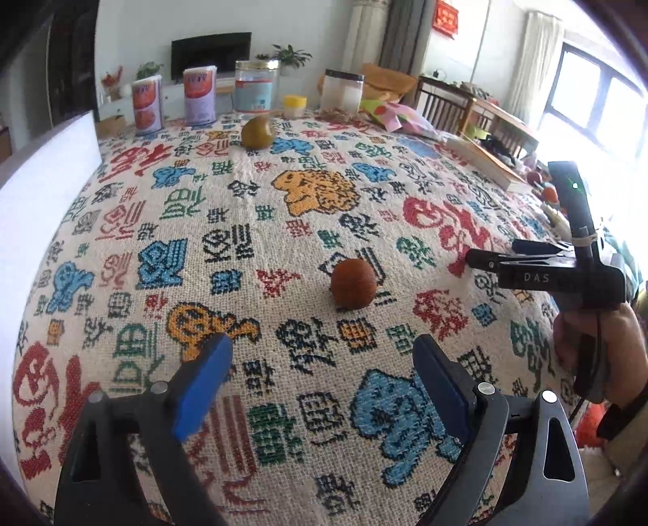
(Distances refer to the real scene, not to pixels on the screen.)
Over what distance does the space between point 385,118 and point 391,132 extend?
0.036 meters

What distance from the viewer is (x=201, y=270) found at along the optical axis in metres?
0.162

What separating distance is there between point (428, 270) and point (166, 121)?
22.39 inches

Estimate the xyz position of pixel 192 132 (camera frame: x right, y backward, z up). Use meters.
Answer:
(-0.225, -0.350, 0.238)

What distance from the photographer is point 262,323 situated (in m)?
0.142

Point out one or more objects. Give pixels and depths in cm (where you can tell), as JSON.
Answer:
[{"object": "small orange fruit", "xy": [353, 284], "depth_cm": 14.2}, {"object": "white board", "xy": [44, 178]}, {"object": "patterned tablecloth", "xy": [283, 226], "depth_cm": 20.4}, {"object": "green-brown fruit", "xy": [258, 130], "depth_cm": 28.2}]

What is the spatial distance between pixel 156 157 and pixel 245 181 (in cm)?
17.4

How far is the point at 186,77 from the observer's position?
298mm

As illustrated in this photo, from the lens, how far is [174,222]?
0.190 m

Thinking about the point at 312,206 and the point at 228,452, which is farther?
the point at 312,206

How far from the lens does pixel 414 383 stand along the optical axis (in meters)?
0.127

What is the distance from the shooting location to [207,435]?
0.307ft

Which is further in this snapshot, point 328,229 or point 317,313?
point 328,229

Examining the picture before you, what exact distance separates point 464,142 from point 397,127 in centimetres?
19.0

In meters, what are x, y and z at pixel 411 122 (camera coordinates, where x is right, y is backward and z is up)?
(0.197, -0.449, 0.314)

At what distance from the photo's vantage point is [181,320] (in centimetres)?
13.4

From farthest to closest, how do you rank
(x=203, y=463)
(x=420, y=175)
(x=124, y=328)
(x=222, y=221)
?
(x=420, y=175) > (x=222, y=221) > (x=124, y=328) > (x=203, y=463)

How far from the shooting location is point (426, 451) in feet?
0.324
